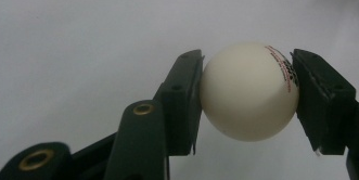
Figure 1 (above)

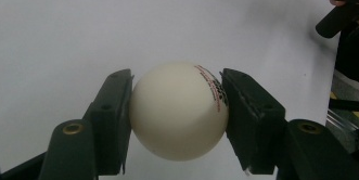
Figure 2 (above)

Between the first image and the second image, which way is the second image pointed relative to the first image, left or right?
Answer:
right
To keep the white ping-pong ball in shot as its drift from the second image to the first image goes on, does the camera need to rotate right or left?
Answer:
right
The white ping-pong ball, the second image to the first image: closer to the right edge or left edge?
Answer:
right edge
